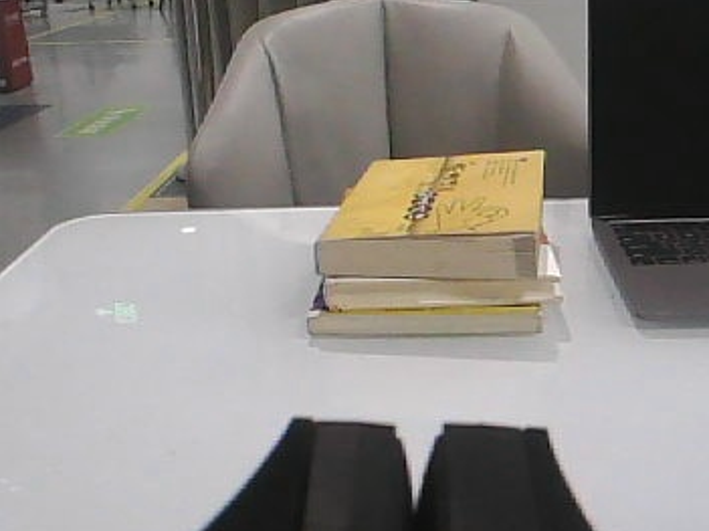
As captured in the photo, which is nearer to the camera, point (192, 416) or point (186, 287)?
point (192, 416)

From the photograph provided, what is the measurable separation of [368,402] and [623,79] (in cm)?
39.1

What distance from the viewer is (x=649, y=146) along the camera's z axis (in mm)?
808

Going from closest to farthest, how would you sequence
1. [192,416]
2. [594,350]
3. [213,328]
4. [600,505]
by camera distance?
[600,505] < [192,416] < [594,350] < [213,328]

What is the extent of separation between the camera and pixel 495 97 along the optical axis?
117.2 centimetres

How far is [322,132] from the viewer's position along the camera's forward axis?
3.856ft

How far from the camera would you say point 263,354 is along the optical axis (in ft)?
2.087

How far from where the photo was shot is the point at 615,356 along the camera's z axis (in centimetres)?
59.9

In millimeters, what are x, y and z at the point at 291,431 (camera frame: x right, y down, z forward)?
(-7, 19, 116)

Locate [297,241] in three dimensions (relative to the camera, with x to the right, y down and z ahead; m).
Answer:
(-0.048, -0.020, 0.841)

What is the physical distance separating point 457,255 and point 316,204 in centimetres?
56.1

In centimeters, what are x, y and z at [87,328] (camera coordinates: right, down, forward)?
(-18.2, 4.3, 69.3)

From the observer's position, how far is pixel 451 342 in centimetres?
63.3

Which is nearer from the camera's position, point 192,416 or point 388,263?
point 192,416

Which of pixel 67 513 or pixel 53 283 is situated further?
pixel 53 283

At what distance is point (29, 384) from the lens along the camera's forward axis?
2.026 ft

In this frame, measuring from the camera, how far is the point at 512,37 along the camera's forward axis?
1.168 m

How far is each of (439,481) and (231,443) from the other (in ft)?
1.450

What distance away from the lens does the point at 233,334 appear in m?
0.666

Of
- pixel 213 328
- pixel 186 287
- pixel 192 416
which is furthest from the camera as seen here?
pixel 186 287

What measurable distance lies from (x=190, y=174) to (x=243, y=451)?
59.9cm

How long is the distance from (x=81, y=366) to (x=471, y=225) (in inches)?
10.34

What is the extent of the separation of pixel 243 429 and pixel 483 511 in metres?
0.460
